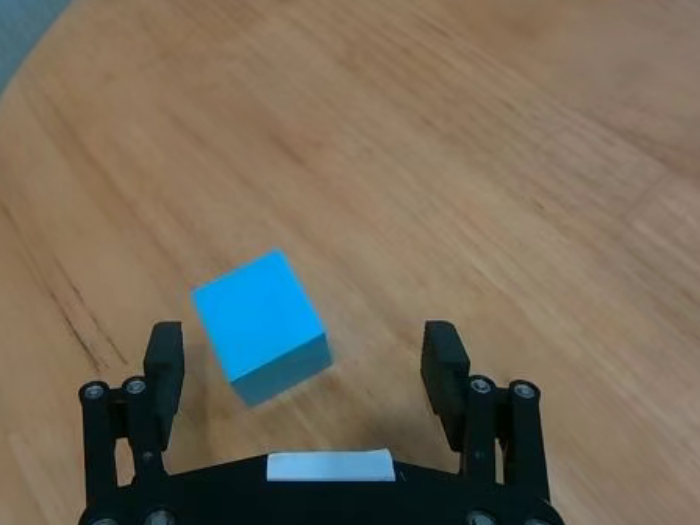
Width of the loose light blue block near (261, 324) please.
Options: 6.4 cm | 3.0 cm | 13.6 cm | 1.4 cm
3.0 cm
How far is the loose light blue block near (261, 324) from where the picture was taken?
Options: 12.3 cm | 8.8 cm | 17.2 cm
17.2 cm
